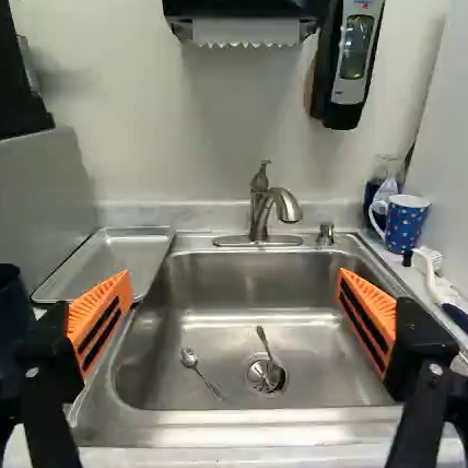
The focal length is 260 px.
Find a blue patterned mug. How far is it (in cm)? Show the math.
Pixel: (408, 211)
Endpoints: (386, 247), (403, 194)
Apparent span = √((403 - 386)² + (247 - 194)²) = 56 px
Physical span ≈ 14.7 cm
Depth = focal length × physical span / apparent span = 260 × 14.7 / 56 = 68.2 cm
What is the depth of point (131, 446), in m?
0.319
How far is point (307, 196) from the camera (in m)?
0.822
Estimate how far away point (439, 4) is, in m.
0.613
